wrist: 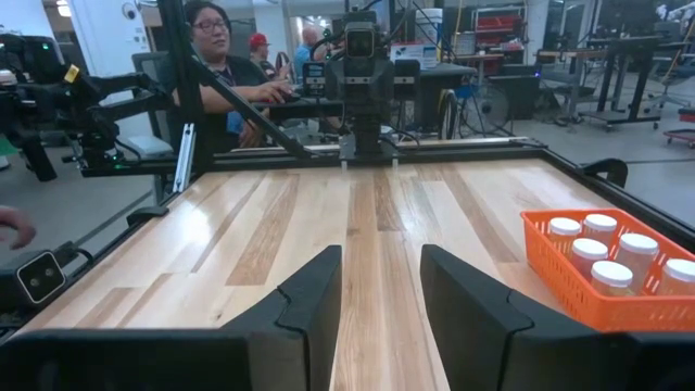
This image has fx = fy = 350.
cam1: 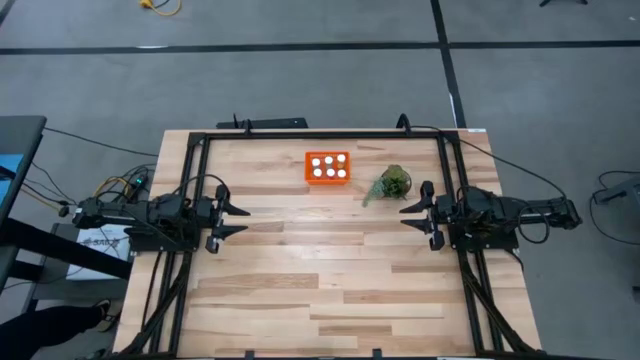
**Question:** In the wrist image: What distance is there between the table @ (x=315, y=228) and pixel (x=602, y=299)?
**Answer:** around 343 mm

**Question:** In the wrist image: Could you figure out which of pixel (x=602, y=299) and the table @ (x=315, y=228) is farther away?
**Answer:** the table @ (x=315, y=228)

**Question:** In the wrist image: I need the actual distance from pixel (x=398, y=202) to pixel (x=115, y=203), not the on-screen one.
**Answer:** around 2964 mm

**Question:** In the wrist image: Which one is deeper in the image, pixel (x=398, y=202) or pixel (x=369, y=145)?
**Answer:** pixel (x=369, y=145)

